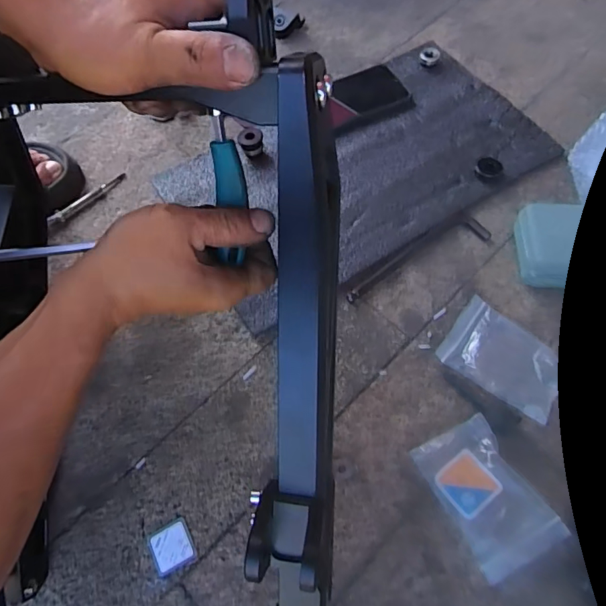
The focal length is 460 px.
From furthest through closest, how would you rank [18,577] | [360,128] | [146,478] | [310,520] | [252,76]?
[360,128] → [146,478] → [18,577] → [310,520] → [252,76]

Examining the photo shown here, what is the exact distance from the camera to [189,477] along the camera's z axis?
0.419 metres

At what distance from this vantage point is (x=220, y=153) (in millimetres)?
267

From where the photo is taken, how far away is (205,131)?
59.9 cm

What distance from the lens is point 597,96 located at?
59.8cm

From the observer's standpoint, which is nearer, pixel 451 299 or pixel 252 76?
pixel 252 76

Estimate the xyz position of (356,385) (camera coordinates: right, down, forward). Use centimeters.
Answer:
(5.2, 8.1, 45.1)

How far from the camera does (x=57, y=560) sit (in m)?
0.392

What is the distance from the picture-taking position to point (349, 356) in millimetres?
460

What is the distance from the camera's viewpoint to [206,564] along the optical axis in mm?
387

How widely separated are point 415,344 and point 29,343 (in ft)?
1.114

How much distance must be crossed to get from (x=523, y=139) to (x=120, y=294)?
20.51 inches

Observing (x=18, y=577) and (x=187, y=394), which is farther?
(x=187, y=394)

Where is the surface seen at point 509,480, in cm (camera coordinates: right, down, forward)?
(18.0, 15.4, 40.2)

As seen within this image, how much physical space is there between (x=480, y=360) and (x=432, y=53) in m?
0.424

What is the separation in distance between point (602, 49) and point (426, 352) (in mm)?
523

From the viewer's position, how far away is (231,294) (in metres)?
0.286

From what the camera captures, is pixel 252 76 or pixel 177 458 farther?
pixel 177 458

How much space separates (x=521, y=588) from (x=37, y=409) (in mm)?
382

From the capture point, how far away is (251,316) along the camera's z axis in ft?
1.560

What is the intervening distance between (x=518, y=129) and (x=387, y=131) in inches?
6.42

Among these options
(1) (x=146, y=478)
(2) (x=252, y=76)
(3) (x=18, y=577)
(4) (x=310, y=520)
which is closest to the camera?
(2) (x=252, y=76)

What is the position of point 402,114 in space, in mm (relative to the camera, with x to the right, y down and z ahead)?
(126, -239, 586)
